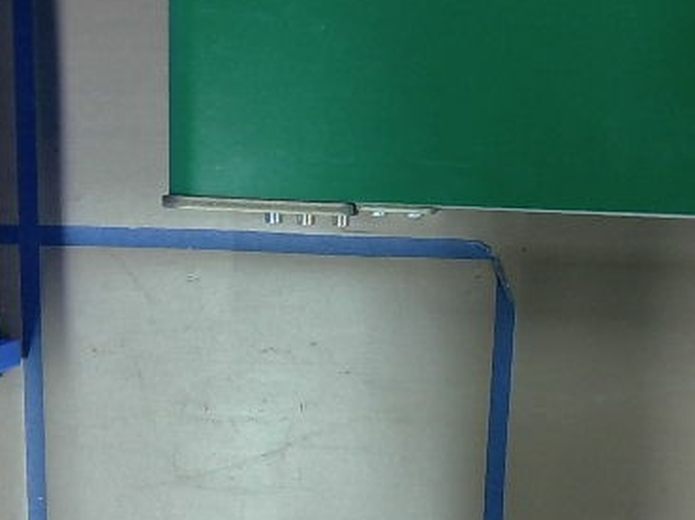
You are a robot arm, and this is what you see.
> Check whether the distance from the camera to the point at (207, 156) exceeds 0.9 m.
no
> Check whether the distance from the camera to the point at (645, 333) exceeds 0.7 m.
no
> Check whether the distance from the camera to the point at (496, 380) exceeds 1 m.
no
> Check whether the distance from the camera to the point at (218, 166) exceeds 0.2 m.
yes
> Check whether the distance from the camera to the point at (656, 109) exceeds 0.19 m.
yes
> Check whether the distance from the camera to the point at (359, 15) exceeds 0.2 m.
yes
